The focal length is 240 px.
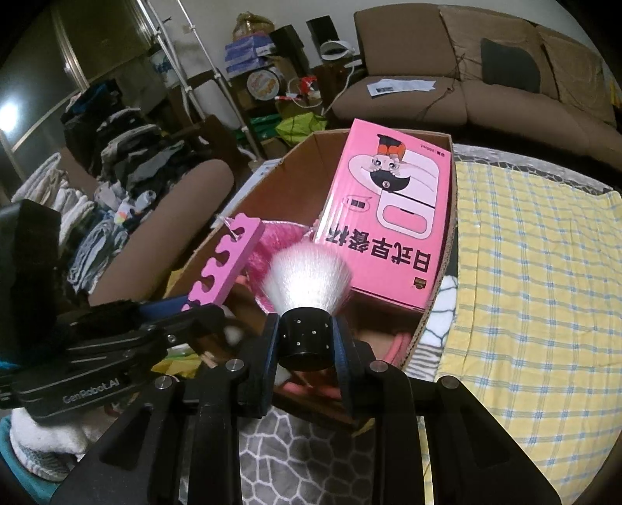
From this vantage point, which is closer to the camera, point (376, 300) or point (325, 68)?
point (376, 300)

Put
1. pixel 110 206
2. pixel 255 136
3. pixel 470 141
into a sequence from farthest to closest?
1. pixel 255 136
2. pixel 470 141
3. pixel 110 206

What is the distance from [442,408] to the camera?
0.177ft

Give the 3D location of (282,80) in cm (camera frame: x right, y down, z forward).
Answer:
(-15.3, -116.7, 125.2)

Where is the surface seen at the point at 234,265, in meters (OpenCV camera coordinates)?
(-0.047, 0.005, 0.156)

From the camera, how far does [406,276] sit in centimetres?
16.5

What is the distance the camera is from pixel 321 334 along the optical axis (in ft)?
0.351

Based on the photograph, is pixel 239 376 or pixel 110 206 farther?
pixel 110 206

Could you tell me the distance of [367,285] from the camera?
16.7 cm

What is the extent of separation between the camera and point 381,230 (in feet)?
0.565

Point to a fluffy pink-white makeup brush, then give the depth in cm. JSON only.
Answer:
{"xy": [309, 278], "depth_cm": 12.2}

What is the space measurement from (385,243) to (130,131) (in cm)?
102.8

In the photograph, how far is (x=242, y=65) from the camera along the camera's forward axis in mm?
1220

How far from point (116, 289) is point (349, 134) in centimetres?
70.8

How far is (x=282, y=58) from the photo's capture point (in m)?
1.216

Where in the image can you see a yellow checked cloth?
[544, 272]

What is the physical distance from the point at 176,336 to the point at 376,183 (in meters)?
0.179

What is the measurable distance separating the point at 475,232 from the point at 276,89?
59.68 inches

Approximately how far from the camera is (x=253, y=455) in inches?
7.88
